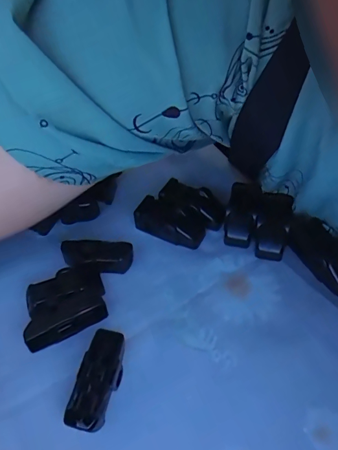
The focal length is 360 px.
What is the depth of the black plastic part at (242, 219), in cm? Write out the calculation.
Edge pixels: (249, 183), (234, 246)
Physical size: about 4.8 cm
Size in pixels = sqrt((249 - 234)^2 + (246 - 183)^2) = 65 px
Depth = focal length * physical size / size in pixels = 360 * 4.8 / 65 = 26.6 cm
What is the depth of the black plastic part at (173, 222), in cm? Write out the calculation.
Edge pixels: (136, 208), (205, 234)
Physical size: about 5.4 cm
Size in pixels = sqrt((205 - 136)^2 + (234 - 208)^2) = 74 px
Depth = focal length * physical size / size in pixels = 360 * 5.4 / 74 = 26.3 cm
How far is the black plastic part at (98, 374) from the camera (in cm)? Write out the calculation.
Edge pixels: (115, 331), (81, 430)
Physical size: about 5.4 cm
Size in pixels = sqrt((115 - 81)^2 + (430 - 331)^2) = 105 px
Depth = focal length * physical size / size in pixels = 360 * 5.4 / 105 = 18.5 cm
